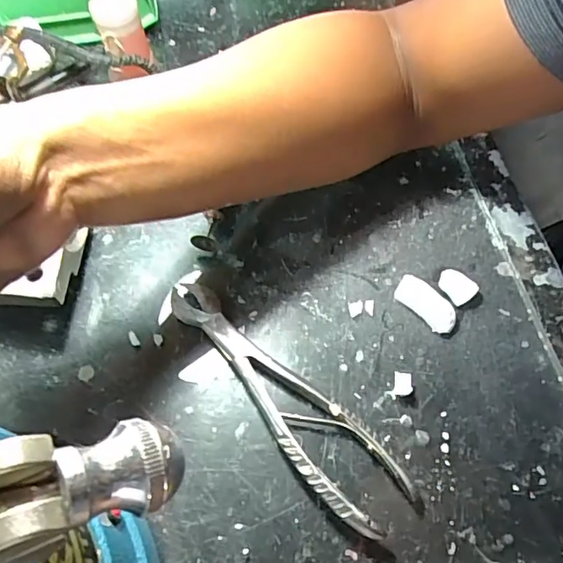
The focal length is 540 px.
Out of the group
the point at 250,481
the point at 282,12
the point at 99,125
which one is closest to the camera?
the point at 99,125

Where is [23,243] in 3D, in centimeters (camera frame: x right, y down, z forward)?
(-11.8, -1.7, 24.6)

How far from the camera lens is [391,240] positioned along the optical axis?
0.395m

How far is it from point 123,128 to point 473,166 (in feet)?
0.933

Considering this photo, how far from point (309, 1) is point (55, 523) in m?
0.531

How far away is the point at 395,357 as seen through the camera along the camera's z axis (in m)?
0.353

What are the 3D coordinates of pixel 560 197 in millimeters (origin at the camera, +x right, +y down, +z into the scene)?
(680, -205, 1319)

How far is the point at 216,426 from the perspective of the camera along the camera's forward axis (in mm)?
335

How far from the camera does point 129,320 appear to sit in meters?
0.368

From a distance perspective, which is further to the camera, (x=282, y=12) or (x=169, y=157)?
(x=282, y=12)

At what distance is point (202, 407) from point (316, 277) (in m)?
0.118

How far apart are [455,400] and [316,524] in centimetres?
11.5

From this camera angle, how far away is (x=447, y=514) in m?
0.309

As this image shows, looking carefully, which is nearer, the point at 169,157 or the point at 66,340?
the point at 169,157

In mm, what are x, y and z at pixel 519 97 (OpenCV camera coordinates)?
(141, -109, 322)

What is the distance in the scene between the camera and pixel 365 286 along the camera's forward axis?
37.7 centimetres

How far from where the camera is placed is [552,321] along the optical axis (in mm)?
366

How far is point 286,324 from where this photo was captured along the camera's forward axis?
36.5cm

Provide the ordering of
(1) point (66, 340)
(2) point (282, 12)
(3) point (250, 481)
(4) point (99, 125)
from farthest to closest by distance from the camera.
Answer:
(2) point (282, 12) > (1) point (66, 340) > (3) point (250, 481) > (4) point (99, 125)

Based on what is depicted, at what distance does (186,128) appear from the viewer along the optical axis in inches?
11.18

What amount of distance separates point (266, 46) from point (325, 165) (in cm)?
8.0

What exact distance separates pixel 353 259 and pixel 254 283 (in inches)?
2.89
